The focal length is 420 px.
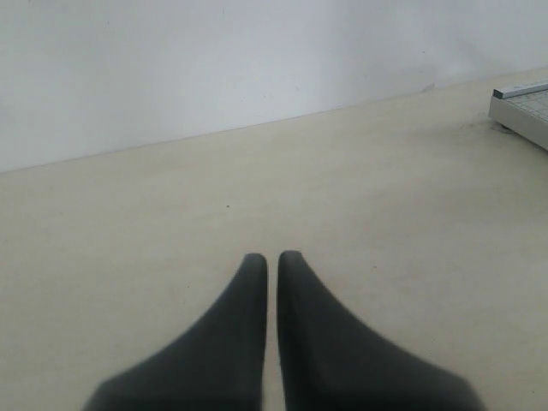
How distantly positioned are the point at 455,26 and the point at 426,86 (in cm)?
9.9

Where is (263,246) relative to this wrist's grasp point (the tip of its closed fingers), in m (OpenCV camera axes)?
(-0.011, 0.029, 0.307)

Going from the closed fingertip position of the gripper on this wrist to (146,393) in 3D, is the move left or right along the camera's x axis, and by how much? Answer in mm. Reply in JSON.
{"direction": "left", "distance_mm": 17}

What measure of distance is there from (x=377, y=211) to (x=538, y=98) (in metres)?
0.285

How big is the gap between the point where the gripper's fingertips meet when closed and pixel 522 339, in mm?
260

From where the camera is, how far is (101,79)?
61.7 centimetres

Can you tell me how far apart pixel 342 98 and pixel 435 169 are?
249mm

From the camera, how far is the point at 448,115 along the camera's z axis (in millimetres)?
634

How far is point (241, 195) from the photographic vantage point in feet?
1.695

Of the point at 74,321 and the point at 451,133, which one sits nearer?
the point at 74,321

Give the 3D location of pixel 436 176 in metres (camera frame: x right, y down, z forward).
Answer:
(0.191, -0.011, 0.493)

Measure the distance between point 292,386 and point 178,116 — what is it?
0.626 meters

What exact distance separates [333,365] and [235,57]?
2.025 feet

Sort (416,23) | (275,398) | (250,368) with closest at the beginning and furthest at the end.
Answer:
(250,368)
(275,398)
(416,23)

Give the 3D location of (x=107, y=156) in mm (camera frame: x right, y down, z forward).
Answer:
(-263, -48, 676)

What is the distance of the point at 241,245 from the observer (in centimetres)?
43.2

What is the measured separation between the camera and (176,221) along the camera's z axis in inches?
19.15

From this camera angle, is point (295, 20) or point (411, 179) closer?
point (411, 179)

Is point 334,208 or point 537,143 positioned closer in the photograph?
point 334,208

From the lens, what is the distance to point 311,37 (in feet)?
2.098

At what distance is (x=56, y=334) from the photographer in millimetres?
363

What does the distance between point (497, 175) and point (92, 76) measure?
54.9 centimetres

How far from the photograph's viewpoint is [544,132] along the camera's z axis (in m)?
0.495

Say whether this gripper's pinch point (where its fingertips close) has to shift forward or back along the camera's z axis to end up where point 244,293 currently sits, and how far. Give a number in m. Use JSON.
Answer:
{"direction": "back", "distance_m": 0.030}

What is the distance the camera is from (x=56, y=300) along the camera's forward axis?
15.74 inches

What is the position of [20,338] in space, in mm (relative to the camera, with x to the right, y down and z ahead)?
(-216, 130, 364)

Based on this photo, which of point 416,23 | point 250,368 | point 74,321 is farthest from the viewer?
point 416,23
